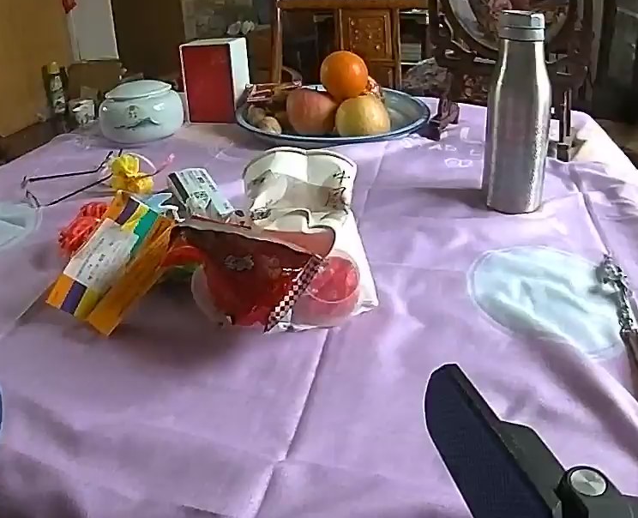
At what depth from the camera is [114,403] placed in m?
0.307

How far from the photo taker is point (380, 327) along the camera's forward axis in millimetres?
382

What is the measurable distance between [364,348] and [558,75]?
555 millimetres

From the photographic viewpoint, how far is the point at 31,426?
264mm

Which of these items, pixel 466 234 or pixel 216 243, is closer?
pixel 216 243

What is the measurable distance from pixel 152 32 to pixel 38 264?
7.911 feet

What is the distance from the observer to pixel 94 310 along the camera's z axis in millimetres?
356

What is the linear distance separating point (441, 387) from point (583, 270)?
0.392m

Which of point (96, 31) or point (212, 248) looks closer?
point (212, 248)

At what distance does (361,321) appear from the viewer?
38.9cm

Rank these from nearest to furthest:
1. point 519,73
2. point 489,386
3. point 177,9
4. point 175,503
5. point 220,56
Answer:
point 175,503, point 489,386, point 519,73, point 220,56, point 177,9

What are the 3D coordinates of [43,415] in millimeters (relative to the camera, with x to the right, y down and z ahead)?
(-158, 96, 271)

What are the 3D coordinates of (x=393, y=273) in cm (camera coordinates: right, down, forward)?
(6.3, 1.2, 44.7)

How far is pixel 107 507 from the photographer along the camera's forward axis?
0.737ft

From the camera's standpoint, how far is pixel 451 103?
0.794 metres

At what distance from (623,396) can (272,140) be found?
22.89 inches

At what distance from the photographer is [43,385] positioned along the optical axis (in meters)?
0.310

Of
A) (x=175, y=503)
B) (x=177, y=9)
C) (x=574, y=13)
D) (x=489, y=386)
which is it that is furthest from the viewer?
(x=177, y=9)

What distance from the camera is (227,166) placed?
67.9 centimetres

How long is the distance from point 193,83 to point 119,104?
15.0 centimetres

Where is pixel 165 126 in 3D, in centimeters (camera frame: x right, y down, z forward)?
(-23.6, -20.6, 77.8)

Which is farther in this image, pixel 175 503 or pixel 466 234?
pixel 466 234

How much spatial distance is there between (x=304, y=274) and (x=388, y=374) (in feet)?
0.297
